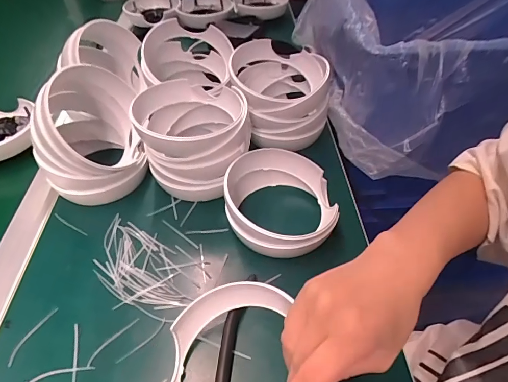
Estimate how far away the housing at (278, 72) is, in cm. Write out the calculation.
Edges: (230, 76), (329, 76)
True span ~ 12.3 cm
Span in pixels = 329 - 230 = 99 px
Focal length ~ 360 px
Depth = focal length * true span / span in pixels = 360 * 12.3 / 99 = 44.7 cm
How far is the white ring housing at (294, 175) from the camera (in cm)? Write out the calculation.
Edges: (224, 207), (339, 207)
True span ~ 12.0 cm
Span in pixels = 339 - 224 = 115 px
Depth = focal length * true span / span in pixels = 360 * 12.0 / 115 = 37.6 cm
